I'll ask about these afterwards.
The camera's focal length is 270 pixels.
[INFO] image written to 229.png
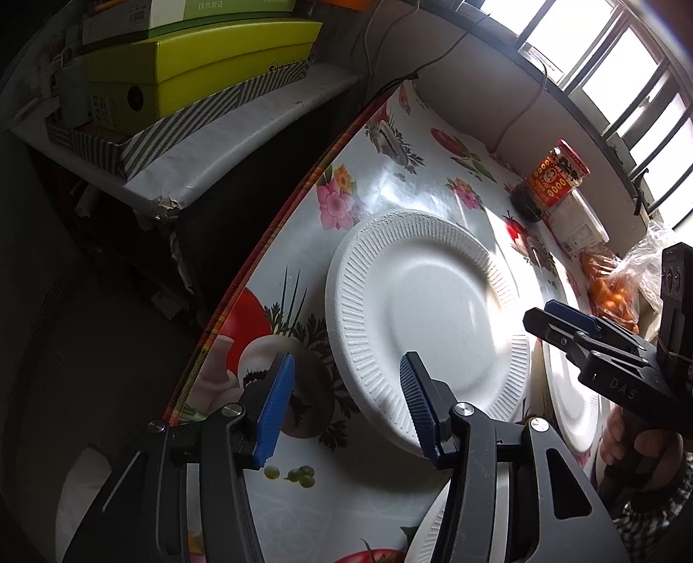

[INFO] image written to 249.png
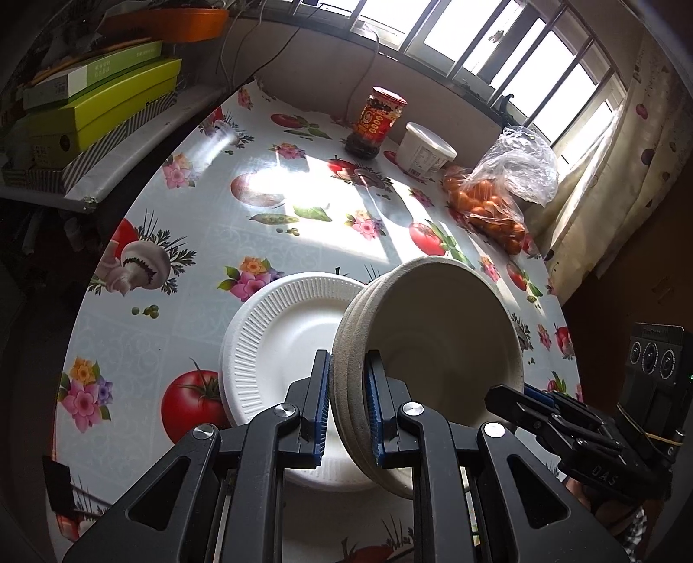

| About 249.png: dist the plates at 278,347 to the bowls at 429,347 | 10.8 cm. |
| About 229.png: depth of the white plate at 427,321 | 16.9 cm. |
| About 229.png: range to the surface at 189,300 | 41.7 cm. |
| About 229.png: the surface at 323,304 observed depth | 15.4 cm. |
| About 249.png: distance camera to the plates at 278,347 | 18.9 cm. |
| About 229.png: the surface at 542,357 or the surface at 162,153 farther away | The surface at 542,357. |
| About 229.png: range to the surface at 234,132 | 20.7 cm. |
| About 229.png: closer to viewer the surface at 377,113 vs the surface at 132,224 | The surface at 377,113. |
